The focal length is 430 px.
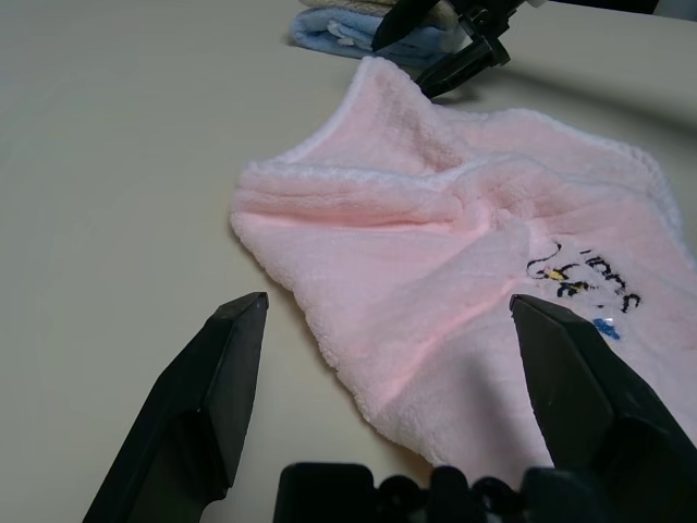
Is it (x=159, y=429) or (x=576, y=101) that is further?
(x=576, y=101)

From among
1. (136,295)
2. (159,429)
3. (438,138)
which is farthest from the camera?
(438,138)

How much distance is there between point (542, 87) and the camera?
1.305ft

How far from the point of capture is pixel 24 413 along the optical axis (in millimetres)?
159

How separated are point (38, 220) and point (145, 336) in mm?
116

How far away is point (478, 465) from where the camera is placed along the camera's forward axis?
0.441ft

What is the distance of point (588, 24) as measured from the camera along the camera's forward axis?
55.5 centimetres

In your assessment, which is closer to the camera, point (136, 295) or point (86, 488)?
point (86, 488)

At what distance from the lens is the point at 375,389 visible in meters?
0.162

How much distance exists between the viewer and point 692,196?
28.3cm

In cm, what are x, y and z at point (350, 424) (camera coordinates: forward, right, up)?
(15.9, 0.0, -5.7)

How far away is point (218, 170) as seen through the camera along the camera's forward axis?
0.279 m

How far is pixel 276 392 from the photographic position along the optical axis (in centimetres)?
16.6

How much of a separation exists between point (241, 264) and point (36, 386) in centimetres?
9.7

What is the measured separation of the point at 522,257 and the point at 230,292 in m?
0.143

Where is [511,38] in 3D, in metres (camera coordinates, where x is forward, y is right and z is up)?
(0.497, 0.190, 0.271)

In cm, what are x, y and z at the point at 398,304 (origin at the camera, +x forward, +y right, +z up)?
(18.9, 2.1, -1.6)

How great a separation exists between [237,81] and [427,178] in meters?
0.236

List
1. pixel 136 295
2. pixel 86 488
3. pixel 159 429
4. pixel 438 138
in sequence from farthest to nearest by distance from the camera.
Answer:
pixel 438 138 → pixel 136 295 → pixel 86 488 → pixel 159 429

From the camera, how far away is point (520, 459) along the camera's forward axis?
0.134m

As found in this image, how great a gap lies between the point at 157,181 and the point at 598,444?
0.267 meters

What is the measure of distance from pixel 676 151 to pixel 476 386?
296 mm

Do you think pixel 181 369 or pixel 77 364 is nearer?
pixel 181 369
